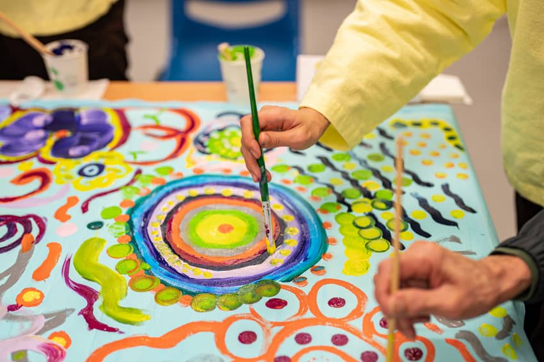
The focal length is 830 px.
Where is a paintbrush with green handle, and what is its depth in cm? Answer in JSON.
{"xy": [259, 160], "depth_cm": 101.7}
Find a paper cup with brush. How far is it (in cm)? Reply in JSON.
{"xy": [239, 71], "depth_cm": 135.9}
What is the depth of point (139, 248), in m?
1.043
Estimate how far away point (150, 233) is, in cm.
106.9
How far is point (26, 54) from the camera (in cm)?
152.1
